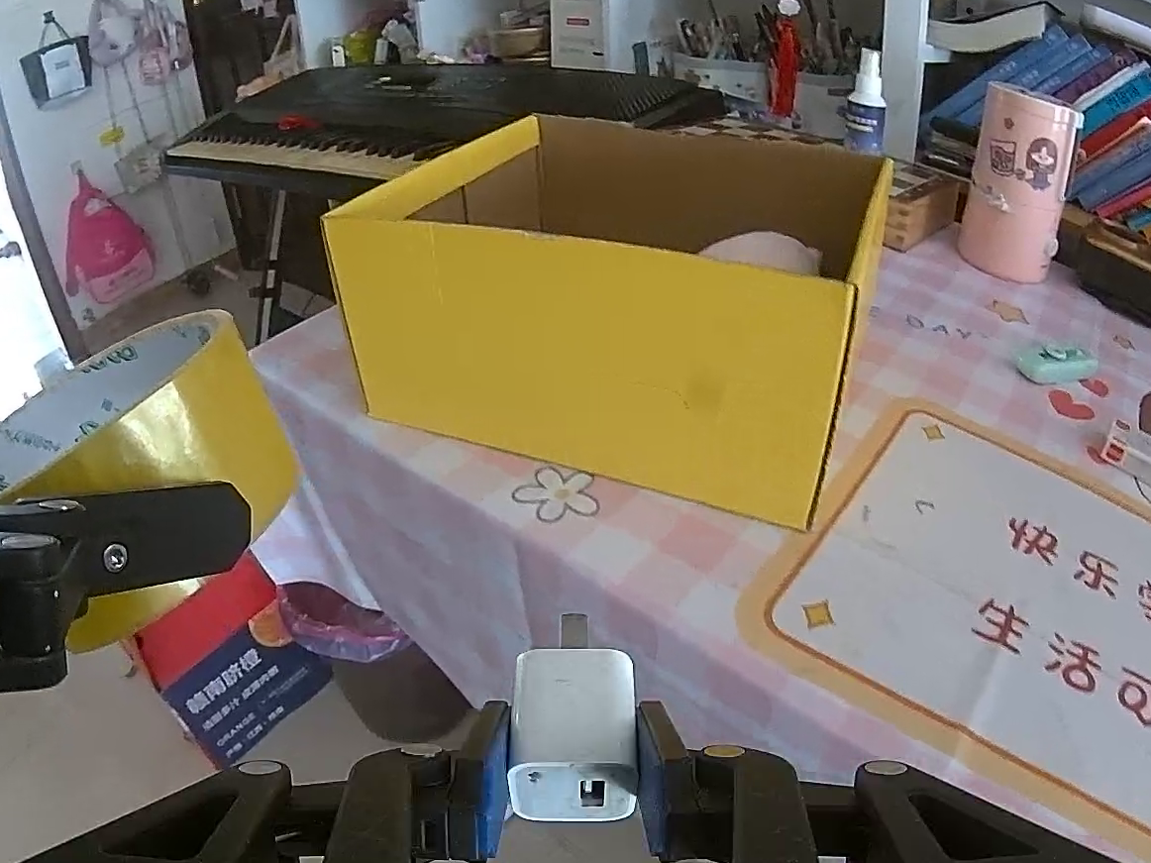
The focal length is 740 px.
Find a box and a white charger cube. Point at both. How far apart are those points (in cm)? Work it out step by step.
Box: pixel (525, 288), depth ≈ 28.4 cm
White charger cube: pixel (575, 704), depth ≈ 12.9 cm
Difference in the image plane ≈ 13.1 cm
Depth difference = 28.4 - 12.9 = 15.5 cm
Total distance = √(difference in the image plane² + depth difference²) = √(13.1² + 15.5²) = 20.3 cm
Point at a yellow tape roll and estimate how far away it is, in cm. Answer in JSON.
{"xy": [173, 404], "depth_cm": 13.1}
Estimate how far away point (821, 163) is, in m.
0.374
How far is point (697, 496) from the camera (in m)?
0.323
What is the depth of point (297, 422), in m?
0.427
